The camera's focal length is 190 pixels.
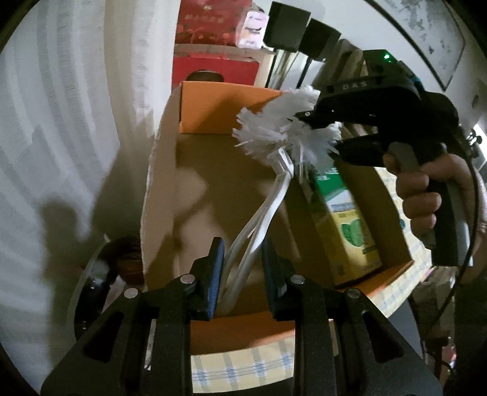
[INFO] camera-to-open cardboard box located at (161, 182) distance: 14.8 centimetres
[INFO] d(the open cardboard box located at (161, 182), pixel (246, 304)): 14.3 centimetres
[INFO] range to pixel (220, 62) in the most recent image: 45.5 centimetres
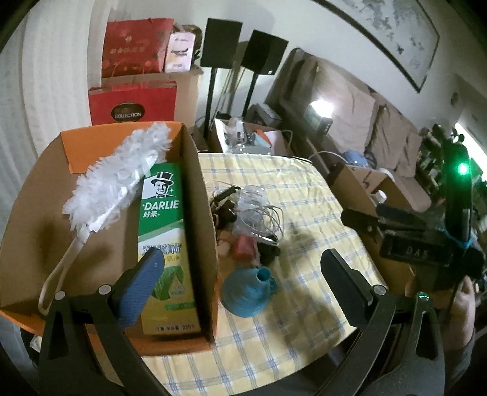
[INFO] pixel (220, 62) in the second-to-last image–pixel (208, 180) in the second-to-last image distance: 42.9 centimetres
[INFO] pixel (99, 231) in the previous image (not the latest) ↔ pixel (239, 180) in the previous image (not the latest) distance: 36.2 centimetres
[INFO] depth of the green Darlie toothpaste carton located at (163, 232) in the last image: 19.8 centimetres
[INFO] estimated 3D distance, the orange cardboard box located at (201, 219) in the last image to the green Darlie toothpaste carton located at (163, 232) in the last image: 4.9 centimetres
